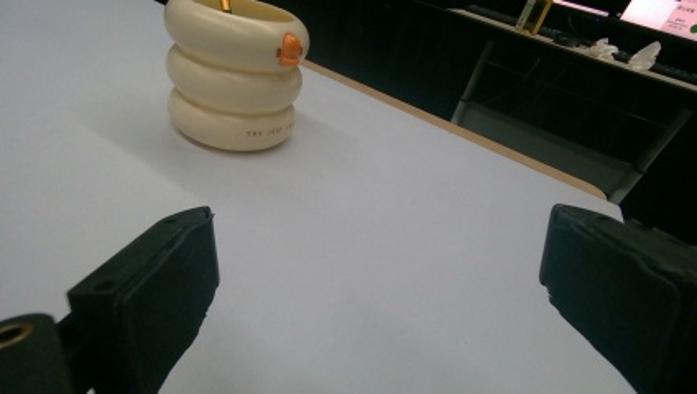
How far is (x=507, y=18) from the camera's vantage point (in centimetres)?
133.5

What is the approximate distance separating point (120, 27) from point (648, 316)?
1.938ft

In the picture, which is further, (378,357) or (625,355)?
(378,357)

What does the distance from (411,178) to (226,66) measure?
17.6 centimetres

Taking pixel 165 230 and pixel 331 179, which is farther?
pixel 331 179

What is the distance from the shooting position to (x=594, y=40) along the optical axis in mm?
1345

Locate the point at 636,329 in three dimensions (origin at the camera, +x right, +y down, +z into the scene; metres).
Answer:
(0.053, 0.024, 0.065)

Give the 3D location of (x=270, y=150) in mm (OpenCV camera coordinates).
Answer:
(-65, -39, 301)

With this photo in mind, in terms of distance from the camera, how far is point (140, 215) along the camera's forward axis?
0.674 ft

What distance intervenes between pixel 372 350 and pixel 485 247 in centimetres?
13.4

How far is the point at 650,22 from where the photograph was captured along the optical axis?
125.3 cm

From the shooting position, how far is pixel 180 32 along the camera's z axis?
23.7 centimetres

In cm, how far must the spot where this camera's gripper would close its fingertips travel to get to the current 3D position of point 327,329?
8.8

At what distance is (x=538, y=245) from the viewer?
0.283 m

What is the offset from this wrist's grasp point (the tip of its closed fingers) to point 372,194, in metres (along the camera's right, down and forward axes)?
(0.011, -0.008, 0.171)

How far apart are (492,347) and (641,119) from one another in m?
1.692

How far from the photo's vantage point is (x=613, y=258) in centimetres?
6.9

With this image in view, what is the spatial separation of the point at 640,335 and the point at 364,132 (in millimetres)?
330

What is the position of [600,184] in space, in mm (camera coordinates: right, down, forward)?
(1122, -54, 1572)

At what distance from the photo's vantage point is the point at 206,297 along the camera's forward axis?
0.084 metres

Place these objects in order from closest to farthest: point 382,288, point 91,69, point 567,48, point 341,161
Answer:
point 382,288
point 341,161
point 91,69
point 567,48

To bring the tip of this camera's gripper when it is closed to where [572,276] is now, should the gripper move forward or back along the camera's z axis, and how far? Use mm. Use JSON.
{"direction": "back", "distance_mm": 33}

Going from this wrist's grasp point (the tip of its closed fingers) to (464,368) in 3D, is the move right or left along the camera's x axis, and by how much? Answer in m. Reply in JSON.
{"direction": "right", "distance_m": 0.049}

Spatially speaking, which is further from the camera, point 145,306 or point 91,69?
point 91,69

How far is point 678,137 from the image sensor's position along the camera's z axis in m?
1.290

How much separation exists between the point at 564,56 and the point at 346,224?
1.051 metres

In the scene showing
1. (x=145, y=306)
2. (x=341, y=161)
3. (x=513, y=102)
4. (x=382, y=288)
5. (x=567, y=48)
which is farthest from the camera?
(x=513, y=102)
